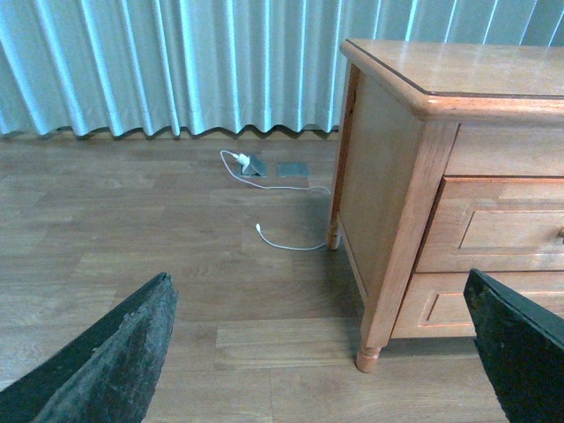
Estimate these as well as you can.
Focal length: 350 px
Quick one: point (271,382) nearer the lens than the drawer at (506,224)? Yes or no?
no
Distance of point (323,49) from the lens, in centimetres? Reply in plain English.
From where the picture was taken, point (323,49) is about 142.3 cm away.
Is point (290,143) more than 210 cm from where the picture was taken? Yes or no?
no
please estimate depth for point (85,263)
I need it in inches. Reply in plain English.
In camera coordinates, point (85,263) has a depth of 34.9 in.
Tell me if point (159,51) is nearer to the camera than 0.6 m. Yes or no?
no
